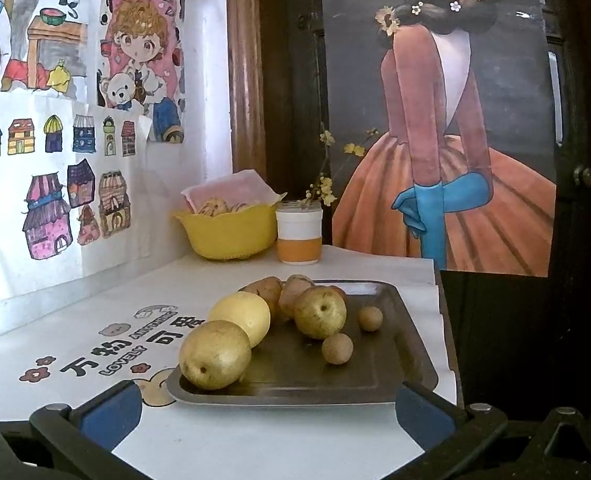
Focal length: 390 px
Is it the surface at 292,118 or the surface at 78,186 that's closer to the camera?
The surface at 78,186.
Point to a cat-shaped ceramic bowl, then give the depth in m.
I can't spot any cat-shaped ceramic bowl.
